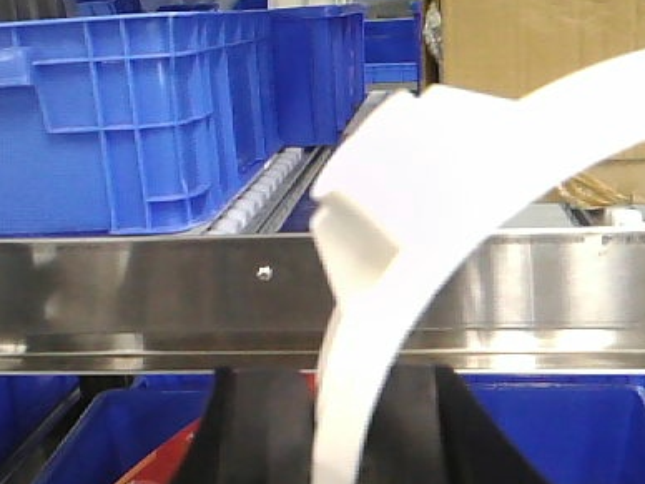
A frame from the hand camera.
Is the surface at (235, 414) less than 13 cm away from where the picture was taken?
Yes.
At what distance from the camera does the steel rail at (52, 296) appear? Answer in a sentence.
The range from the camera to the steel rail at (52, 296) is 58.2 cm.
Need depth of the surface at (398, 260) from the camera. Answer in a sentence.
The camera is separated from the surface at (398, 260) by 9.1 cm.
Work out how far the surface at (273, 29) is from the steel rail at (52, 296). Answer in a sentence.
The surface at (273, 29) and the steel rail at (52, 296) are 52.7 cm apart.
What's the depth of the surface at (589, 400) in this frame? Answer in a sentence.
The camera depth at the surface at (589, 400) is 110.5 cm.
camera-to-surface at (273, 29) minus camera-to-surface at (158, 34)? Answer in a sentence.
Along the optical axis, the surface at (273, 29) is offset behind the surface at (158, 34) by 44.5 cm.
